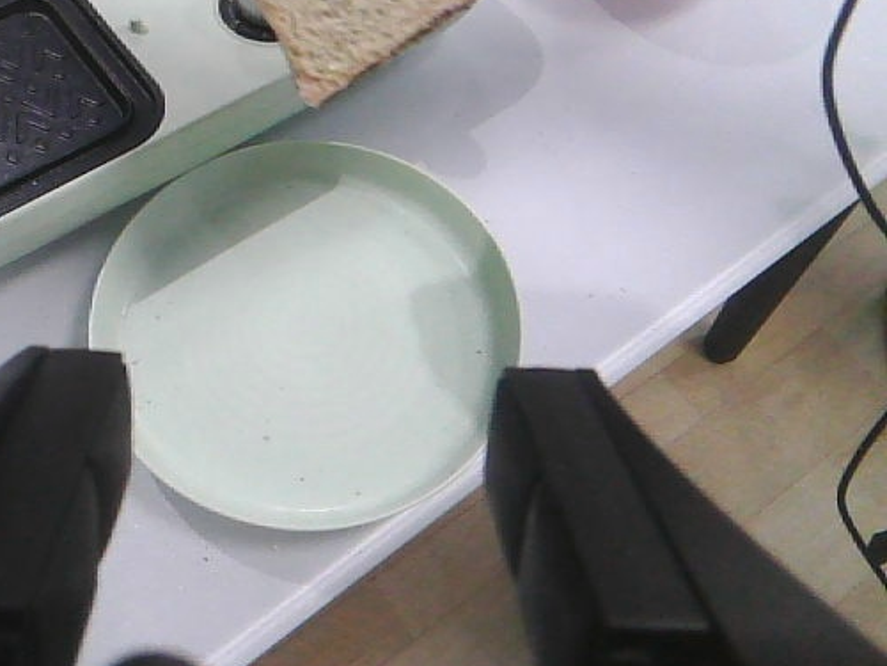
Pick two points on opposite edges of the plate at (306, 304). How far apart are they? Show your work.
Physical span ~ 18.0 cm
Edge pixels: (235, 151), (386, 515)
Span in pixels = sqrt((386 - 235)**2 + (515 - 151)**2) = 394 px
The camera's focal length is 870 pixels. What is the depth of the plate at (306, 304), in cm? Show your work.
Depth = focal length * physical span / span in pixels = 870 * 18.0 / 394 = 39.7 cm
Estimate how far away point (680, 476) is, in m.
0.088
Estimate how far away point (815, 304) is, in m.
1.364
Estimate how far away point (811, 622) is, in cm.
7.0
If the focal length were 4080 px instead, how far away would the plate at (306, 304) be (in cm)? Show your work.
Depth = focal length * physical span / span in pixels = 4080 * 18.0 / 394 = 186.4 cm
